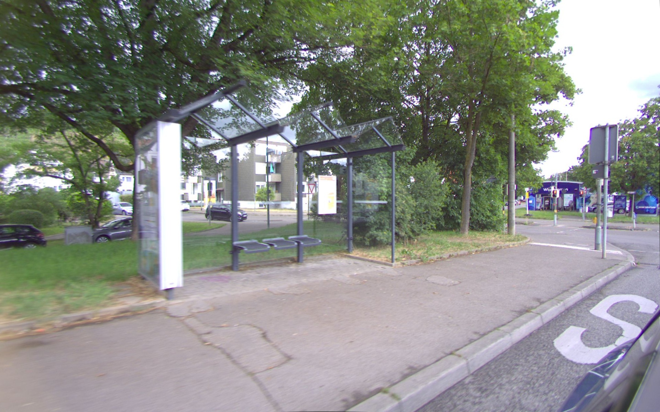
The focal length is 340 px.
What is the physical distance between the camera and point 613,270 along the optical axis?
7.37 metres

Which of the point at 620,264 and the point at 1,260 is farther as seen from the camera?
the point at 620,264

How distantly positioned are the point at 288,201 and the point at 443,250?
428cm

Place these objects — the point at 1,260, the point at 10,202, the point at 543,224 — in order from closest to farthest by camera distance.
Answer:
the point at 1,260
the point at 10,202
the point at 543,224

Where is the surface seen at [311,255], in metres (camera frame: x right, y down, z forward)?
(-0.32, 1.16, 7.73)

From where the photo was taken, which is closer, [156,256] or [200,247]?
[156,256]

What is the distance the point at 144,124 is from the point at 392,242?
817 centimetres

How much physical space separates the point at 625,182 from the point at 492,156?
29844 mm

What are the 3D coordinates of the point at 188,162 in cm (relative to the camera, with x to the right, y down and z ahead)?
(-781, -215, 1942)

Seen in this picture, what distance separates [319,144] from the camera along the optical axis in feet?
21.9

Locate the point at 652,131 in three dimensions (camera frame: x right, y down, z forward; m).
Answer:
(30.07, -6.25, 31.36)

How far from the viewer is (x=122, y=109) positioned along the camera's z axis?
7.27m

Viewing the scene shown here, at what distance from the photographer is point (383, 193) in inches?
324

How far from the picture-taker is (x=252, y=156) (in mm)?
49806

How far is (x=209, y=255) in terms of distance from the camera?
6.67m

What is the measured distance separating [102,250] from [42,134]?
11.4 meters

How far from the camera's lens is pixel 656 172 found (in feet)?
97.8

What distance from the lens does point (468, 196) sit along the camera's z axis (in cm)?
1315

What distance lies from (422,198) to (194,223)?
21.7 m

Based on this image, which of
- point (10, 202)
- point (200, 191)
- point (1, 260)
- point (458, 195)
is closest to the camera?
point (1, 260)

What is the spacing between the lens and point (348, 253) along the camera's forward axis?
8.09m

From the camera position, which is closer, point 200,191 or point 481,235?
point 481,235

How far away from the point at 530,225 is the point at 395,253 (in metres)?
22.8
